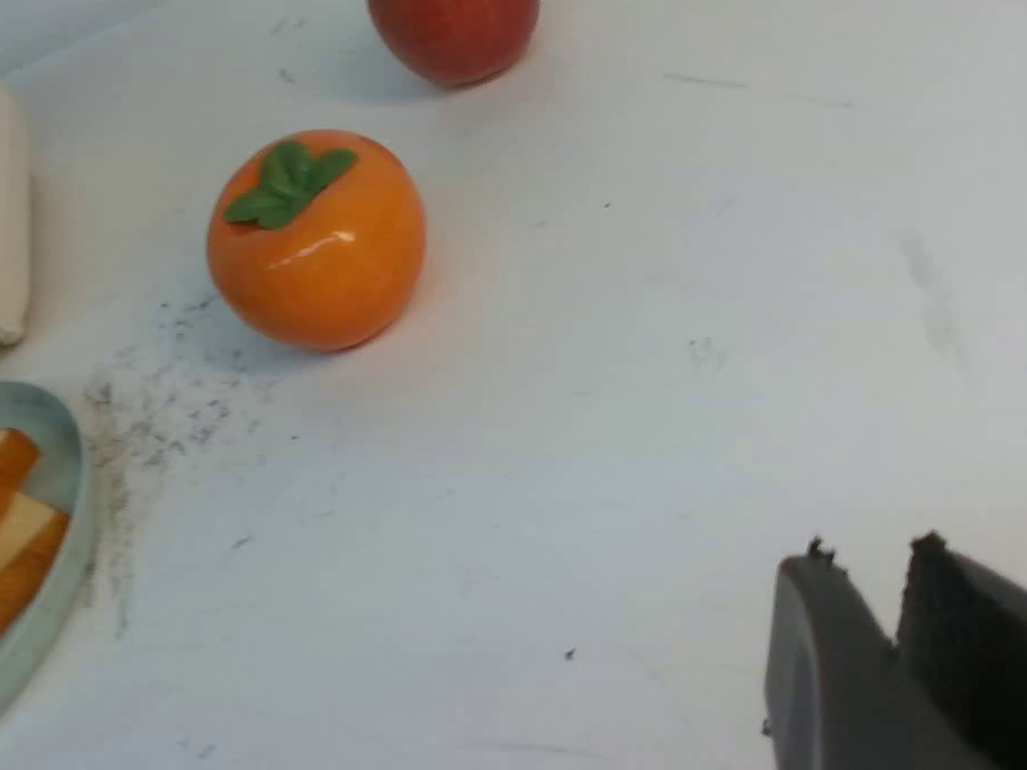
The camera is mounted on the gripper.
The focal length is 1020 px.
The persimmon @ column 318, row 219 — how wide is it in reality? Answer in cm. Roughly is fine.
roughly 8 cm

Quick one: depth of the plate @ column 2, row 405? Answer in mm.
I'd estimate 438 mm.

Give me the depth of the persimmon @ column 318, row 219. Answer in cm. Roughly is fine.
Approximately 36 cm.

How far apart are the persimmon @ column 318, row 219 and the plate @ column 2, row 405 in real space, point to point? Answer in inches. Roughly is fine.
They're about 7 in apart.

